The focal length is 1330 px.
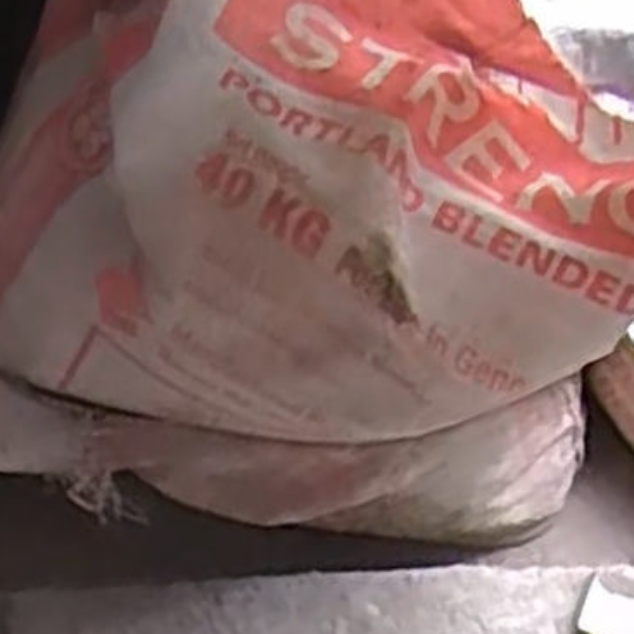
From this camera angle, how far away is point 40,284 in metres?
0.615

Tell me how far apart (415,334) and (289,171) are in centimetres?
8.6

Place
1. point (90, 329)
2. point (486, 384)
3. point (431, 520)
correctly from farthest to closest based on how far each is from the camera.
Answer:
point (431, 520) → point (90, 329) → point (486, 384)

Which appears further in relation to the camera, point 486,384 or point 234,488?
point 234,488

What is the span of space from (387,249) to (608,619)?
27.8 centimetres

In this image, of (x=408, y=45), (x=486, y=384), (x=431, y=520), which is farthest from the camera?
(x=431, y=520)

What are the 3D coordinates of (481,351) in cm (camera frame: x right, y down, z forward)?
(6.7, 1.4, 54.3)

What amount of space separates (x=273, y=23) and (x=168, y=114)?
0.066m

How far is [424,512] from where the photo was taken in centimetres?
73.4

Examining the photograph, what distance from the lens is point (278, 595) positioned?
0.727 metres

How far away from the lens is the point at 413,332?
0.555m

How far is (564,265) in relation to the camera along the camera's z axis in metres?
0.533

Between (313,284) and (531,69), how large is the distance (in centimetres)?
17.2

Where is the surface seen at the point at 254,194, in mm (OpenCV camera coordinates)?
(-27, -52, 565)

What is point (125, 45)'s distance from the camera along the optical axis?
572mm

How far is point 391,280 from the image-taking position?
1.843 feet

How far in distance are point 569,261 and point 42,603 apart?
34.8cm

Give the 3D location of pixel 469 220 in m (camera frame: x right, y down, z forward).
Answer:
(0.061, -0.039, 0.530)

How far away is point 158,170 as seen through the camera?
0.554 metres

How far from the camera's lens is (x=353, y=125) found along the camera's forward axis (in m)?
0.528

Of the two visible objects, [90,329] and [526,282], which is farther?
[90,329]

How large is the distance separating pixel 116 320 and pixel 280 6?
0.177 m
